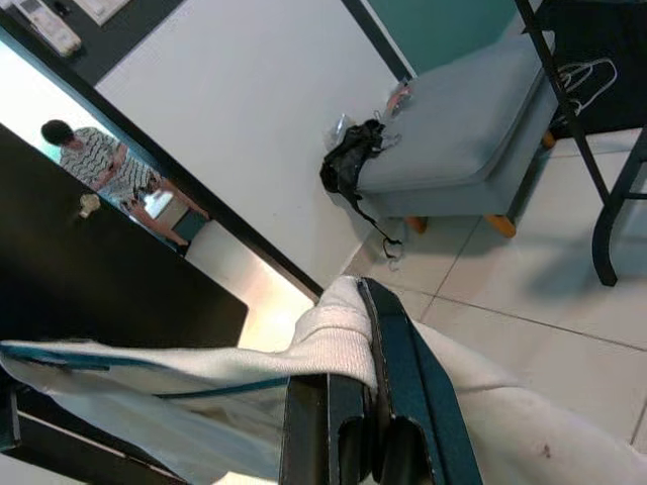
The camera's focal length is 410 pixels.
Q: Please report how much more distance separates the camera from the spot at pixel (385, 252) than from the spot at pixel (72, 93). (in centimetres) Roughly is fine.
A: 41 cm
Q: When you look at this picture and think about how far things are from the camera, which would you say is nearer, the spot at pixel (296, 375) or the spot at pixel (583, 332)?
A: the spot at pixel (296, 375)
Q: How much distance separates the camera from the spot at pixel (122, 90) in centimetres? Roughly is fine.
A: 102 cm
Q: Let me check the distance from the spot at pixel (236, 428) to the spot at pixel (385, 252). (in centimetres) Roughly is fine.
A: 130 cm
